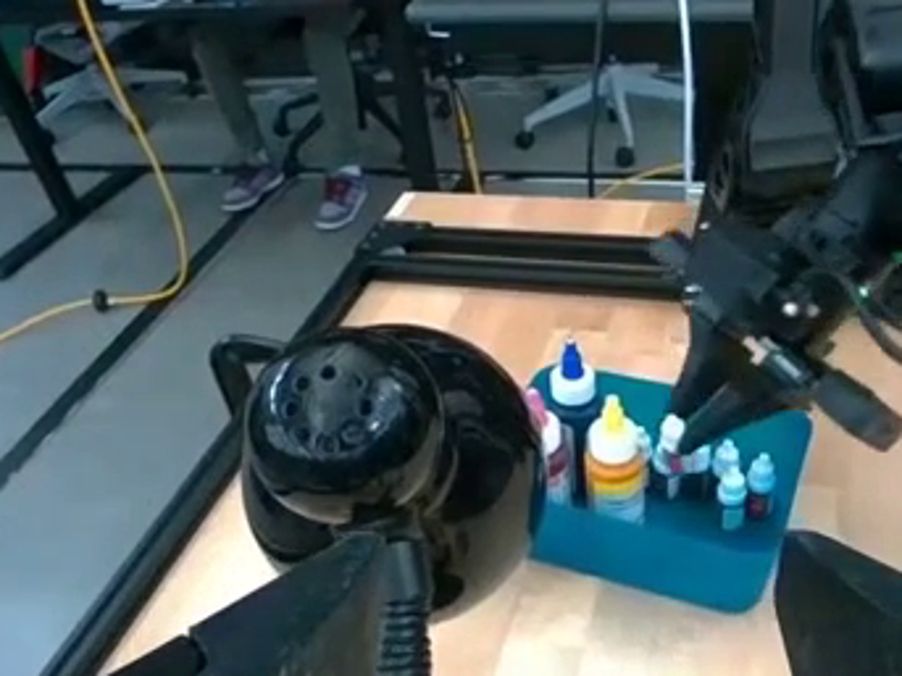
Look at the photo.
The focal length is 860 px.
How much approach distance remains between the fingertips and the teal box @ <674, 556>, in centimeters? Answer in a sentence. For the fingertips to be even with the teal box @ <674, 556>, the arm must advance 34.3 centimeters.
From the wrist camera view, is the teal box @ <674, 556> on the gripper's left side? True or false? False.
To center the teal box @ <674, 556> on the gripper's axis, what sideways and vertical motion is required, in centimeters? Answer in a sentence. The sideways and vertical offset from the gripper's axis to the teal box @ <674, 556> is 8.3 centimeters to the right and 18.2 centimeters down.
